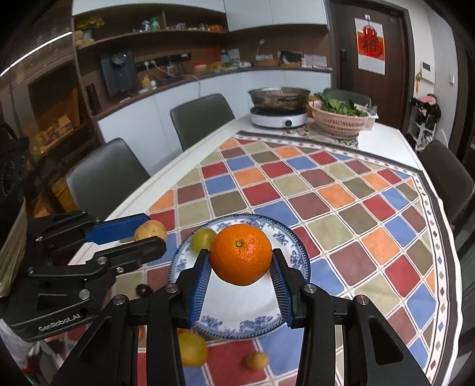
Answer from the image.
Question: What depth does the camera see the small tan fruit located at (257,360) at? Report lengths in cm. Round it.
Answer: About 15 centimeters

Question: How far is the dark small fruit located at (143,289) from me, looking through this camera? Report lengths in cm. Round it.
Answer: About 23 centimeters

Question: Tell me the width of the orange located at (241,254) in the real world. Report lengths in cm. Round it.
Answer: About 4 centimeters

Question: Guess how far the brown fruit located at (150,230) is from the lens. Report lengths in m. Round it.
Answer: About 0.13 meters

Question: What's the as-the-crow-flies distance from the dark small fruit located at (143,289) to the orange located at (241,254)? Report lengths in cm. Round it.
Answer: About 23 centimeters

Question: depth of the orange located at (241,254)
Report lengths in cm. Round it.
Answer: About 10 centimeters

